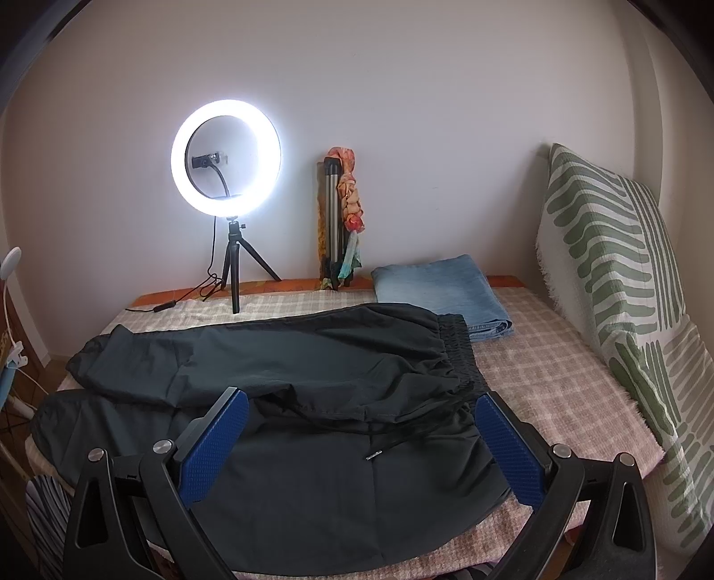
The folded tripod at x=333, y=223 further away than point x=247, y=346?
yes
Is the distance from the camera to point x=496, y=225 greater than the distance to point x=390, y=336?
yes
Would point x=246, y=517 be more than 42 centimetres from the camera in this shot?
no
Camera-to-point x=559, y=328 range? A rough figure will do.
48 centimetres
